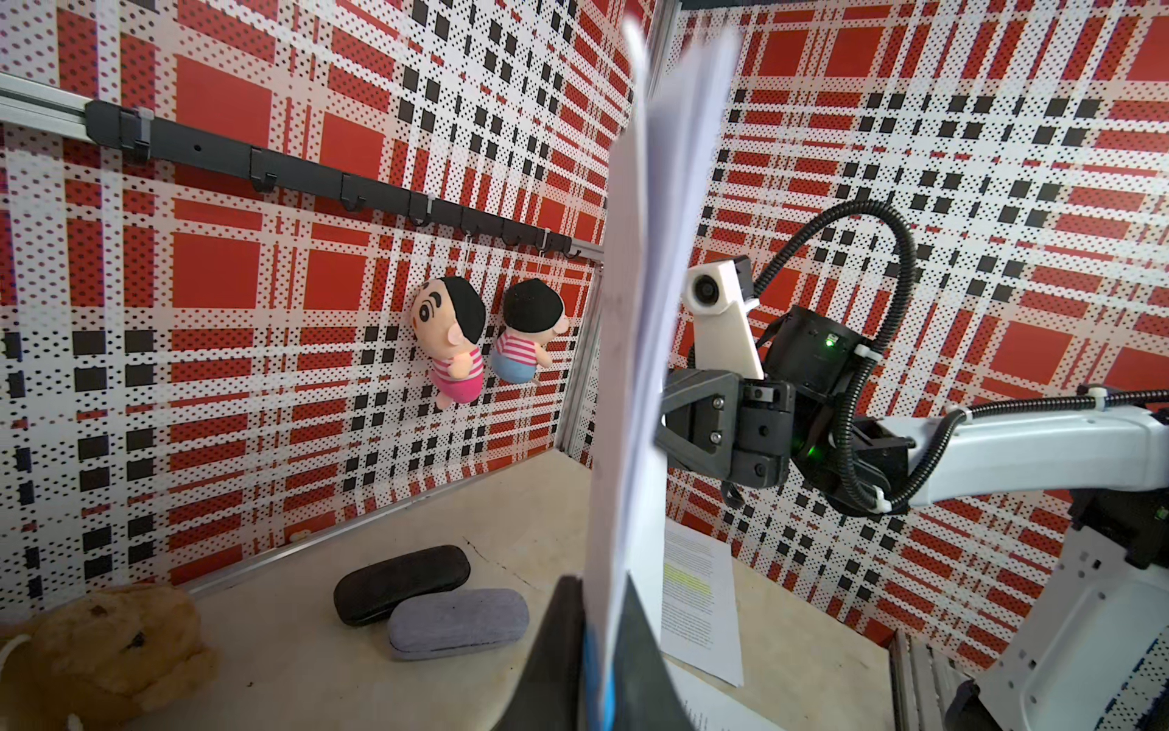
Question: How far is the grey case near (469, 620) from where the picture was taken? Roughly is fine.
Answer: Approximately 48 centimetres.

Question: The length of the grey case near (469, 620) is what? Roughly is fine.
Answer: I make the grey case near (469, 620) about 16 centimetres.

